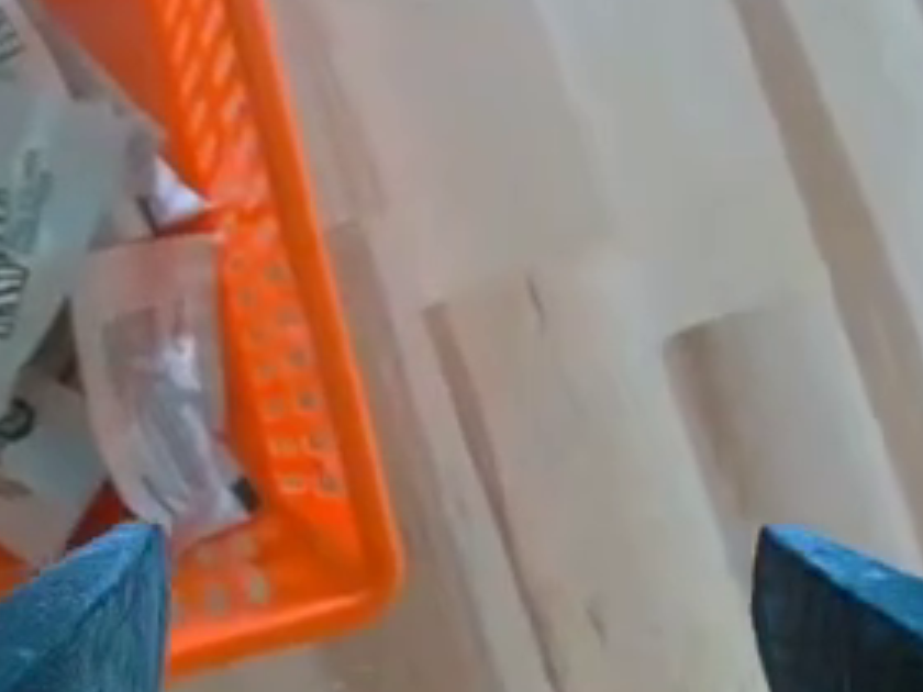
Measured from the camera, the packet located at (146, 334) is 19.6 centimeters away.
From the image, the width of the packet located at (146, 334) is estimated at 2.5 centimeters.
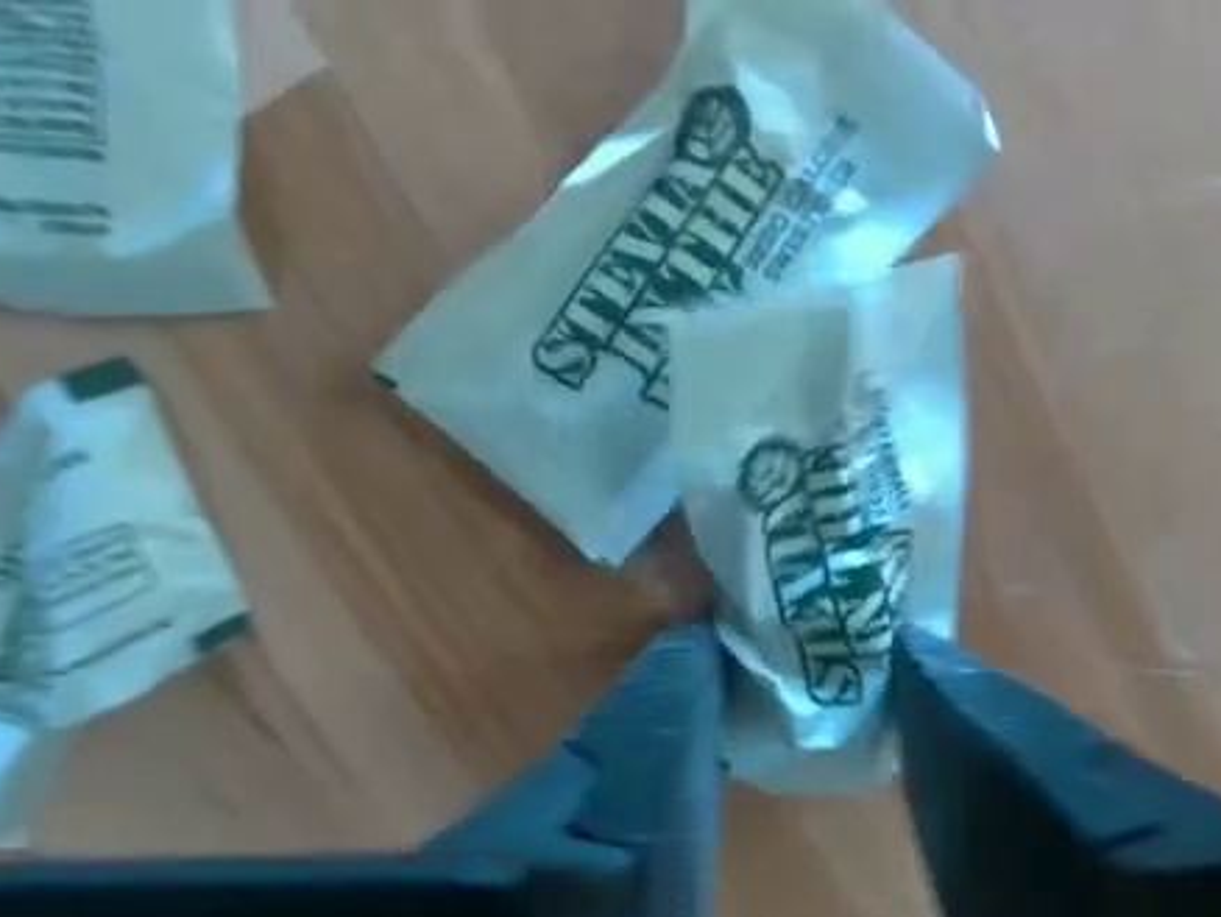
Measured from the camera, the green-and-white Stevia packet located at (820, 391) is 8.4 centimeters away.
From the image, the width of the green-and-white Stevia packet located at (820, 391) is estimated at 2.7 centimeters.
